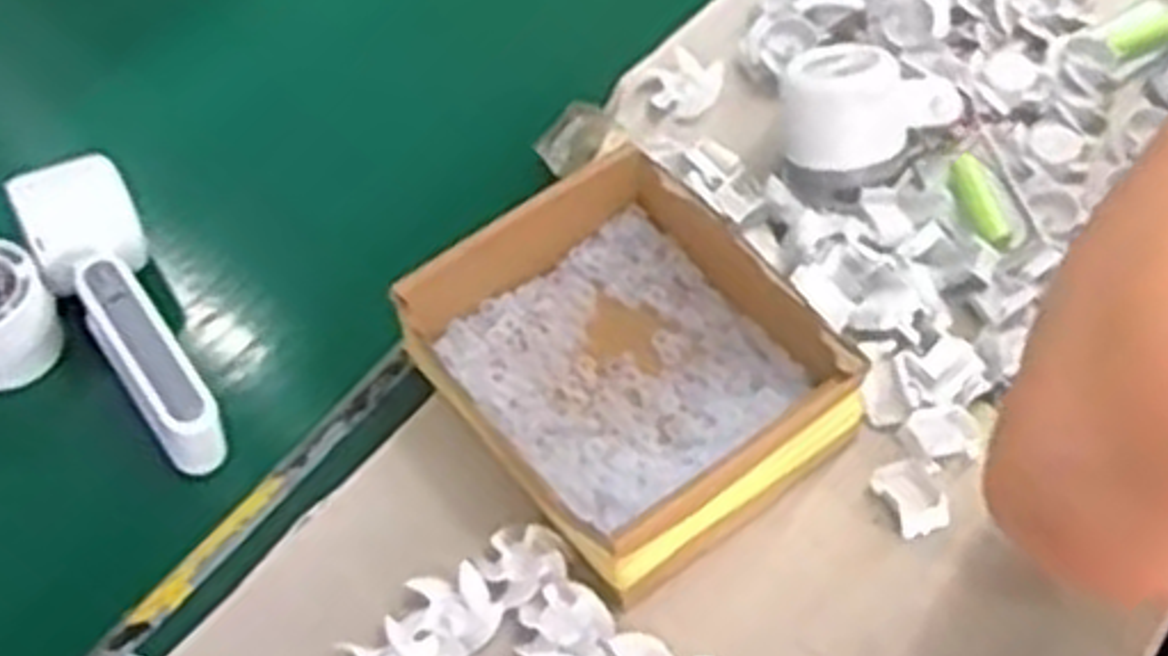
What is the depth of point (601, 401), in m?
0.627
